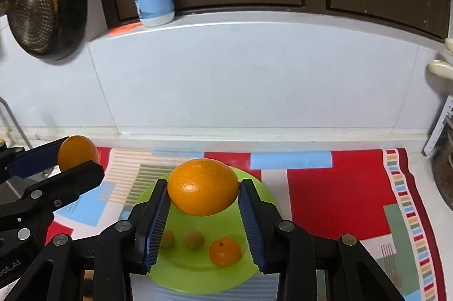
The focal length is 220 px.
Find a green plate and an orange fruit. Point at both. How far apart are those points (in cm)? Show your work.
Green plate: pixel (182, 269), depth ≈ 23.8 cm
Orange fruit: pixel (201, 186), depth ≈ 9.8 cm
Difference across the image ≈ 16.1 cm
Depth difference = 23.8 - 9.8 = 14.0 cm
Straight-line distance = √(difference across the image² + depth difference²) = √(16.1² + 14.0²) = 21.3 cm
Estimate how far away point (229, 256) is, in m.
0.23
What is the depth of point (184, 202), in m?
0.10
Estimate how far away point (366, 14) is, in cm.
26.8
